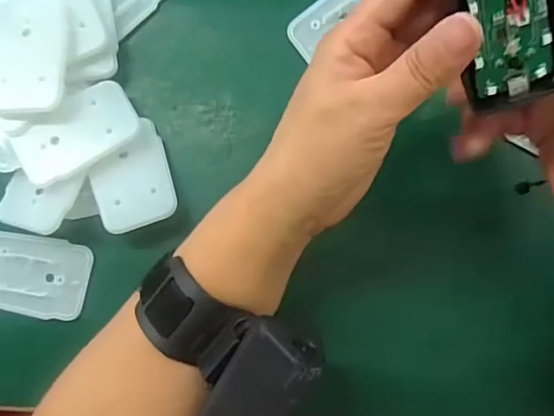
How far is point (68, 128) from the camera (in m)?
0.293
